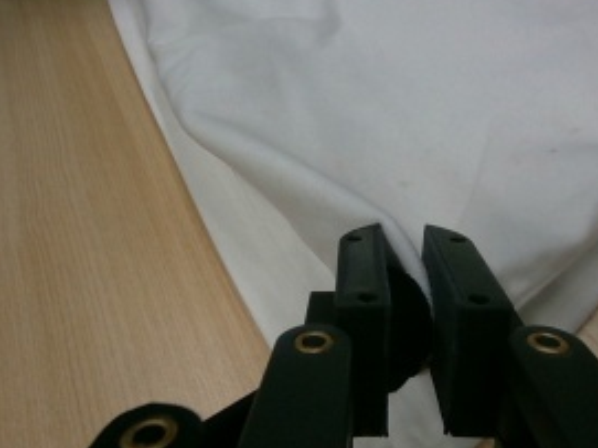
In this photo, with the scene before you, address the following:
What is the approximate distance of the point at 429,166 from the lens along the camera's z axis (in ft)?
0.529

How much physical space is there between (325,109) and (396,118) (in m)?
0.029

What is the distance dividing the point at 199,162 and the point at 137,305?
2.43 inches

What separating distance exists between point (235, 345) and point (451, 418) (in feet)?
0.307

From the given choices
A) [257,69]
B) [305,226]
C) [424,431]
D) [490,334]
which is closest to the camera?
[490,334]

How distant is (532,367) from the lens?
59mm

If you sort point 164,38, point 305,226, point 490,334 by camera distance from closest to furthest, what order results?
point 490,334, point 305,226, point 164,38

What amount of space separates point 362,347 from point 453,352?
1.4cm

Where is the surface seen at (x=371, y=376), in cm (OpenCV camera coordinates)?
(1.1, 2.3, 7.1)

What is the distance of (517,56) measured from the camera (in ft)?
0.578

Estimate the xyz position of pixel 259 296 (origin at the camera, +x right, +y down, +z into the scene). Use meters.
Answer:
(-0.012, 0.024, 0.157)

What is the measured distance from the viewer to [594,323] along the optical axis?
11.5cm

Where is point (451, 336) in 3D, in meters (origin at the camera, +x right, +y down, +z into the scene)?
(0.023, 0.017, 0.071)

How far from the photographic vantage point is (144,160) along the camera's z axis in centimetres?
22.0

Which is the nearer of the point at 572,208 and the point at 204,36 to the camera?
the point at 572,208

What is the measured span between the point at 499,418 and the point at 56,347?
0.156 m

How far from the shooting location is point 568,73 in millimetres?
165

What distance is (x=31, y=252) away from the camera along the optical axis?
0.207 metres

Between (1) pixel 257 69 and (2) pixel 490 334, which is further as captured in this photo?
(1) pixel 257 69

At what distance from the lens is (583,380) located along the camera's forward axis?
0.056 meters

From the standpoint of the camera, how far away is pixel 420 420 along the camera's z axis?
9.8 centimetres

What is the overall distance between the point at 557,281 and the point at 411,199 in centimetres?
5.3

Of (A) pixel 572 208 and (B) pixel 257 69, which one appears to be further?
(B) pixel 257 69
